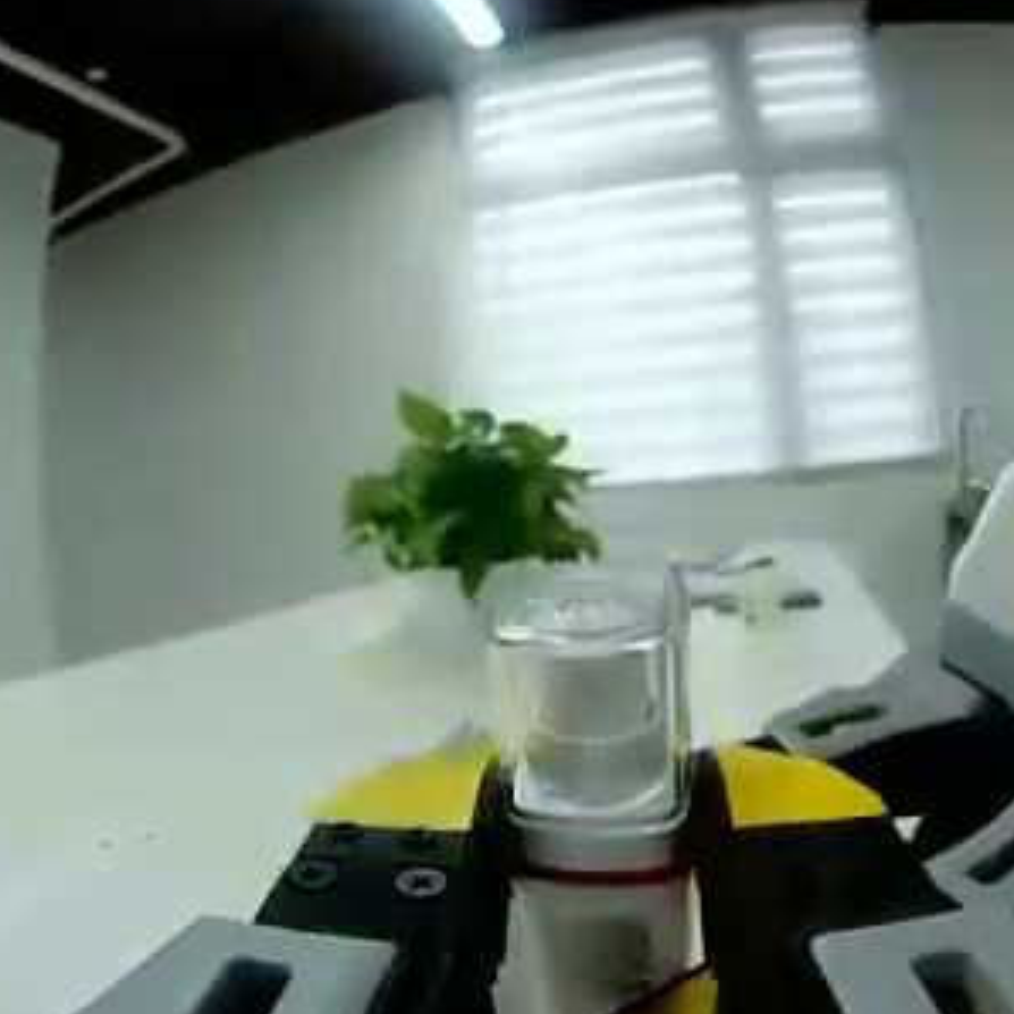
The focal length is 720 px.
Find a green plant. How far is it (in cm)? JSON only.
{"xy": [471, 491], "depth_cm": 95.1}
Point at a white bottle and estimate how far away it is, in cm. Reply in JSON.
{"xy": [593, 821], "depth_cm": 9.9}
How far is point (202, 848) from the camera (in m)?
0.39
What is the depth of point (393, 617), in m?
1.26
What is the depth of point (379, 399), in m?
2.64
